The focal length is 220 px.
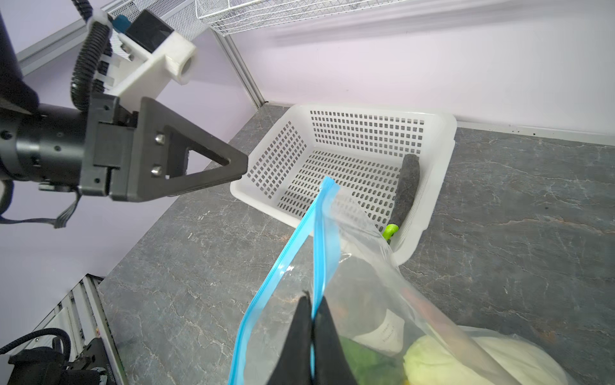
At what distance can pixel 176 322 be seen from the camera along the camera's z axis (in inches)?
16.39

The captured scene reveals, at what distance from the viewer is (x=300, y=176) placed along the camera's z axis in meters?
0.520

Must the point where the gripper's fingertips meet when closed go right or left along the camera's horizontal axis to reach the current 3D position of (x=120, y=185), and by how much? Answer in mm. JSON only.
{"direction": "left", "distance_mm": 124}

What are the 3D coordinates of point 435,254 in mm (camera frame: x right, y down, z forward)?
(190, 99, 329)

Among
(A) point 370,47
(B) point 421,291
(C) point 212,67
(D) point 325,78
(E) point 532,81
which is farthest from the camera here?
(C) point 212,67

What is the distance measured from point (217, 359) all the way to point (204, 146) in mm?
355

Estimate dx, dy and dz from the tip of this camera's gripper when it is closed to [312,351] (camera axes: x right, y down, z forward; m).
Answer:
(0.002, -0.002, -0.027)

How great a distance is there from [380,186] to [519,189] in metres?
0.211

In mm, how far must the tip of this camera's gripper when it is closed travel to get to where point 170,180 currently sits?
129

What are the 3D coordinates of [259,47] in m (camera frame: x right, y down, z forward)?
(-0.158, -0.394, 0.665)

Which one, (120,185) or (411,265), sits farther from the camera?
(411,265)

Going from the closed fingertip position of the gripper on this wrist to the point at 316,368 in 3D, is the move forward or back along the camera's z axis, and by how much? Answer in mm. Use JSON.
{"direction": "back", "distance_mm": 35}

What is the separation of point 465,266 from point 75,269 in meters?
0.896

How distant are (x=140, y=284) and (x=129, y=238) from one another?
216mm

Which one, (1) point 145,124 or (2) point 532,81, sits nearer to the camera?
(1) point 145,124

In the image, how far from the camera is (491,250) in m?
0.307

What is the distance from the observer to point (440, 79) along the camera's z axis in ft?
1.444

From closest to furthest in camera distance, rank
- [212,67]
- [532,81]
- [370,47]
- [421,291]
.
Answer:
[421,291] → [532,81] → [370,47] → [212,67]

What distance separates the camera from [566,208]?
306 millimetres

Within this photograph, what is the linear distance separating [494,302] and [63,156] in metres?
0.456

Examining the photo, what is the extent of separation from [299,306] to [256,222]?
427 mm

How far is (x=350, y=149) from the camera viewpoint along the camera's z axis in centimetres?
49.5

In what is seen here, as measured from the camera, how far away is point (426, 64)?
0.437m

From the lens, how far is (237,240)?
48.0 centimetres

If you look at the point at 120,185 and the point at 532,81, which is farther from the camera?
the point at 532,81

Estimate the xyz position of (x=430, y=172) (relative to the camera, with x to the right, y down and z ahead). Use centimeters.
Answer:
(16.2, -1.6, 29.2)

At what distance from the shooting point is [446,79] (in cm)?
43.4
